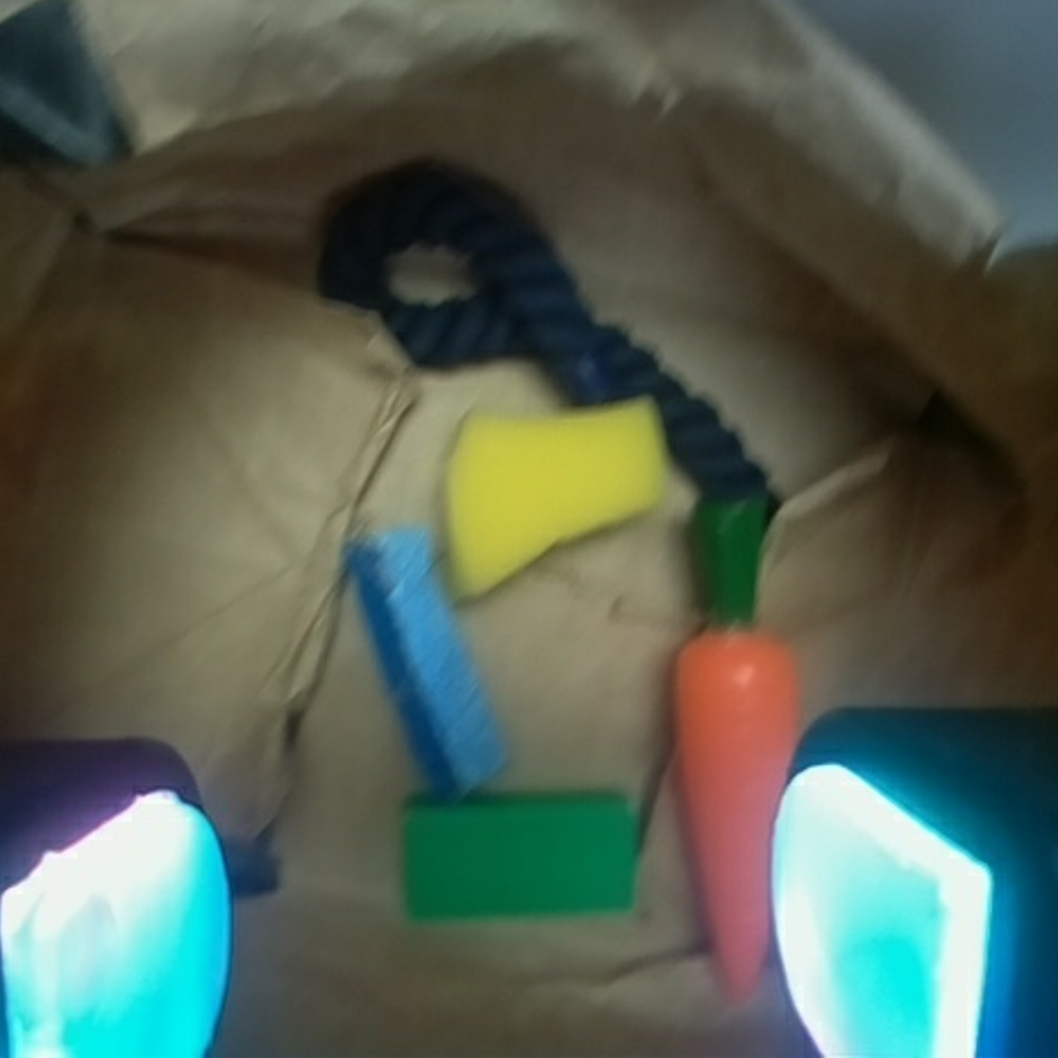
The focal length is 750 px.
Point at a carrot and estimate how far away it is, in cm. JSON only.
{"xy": [734, 788], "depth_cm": 17.8}
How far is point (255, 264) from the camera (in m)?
0.200
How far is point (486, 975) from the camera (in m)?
0.200
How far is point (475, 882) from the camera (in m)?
0.192
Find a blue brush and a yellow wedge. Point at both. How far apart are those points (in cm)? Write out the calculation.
Blue brush: pixel (430, 661), depth ≈ 17.9 cm
Yellow wedge: pixel (552, 486), depth ≈ 17.8 cm
Offset in the image plane ≈ 5.1 cm
Depth offset = 17.9 − 17.8 = 0.1 cm
Distance = √(offset in the image plane² + depth offset²) = √(5.1² + 0.1²) = 5.1 cm
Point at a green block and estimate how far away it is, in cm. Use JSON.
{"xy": [518, 857], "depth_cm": 19.2}
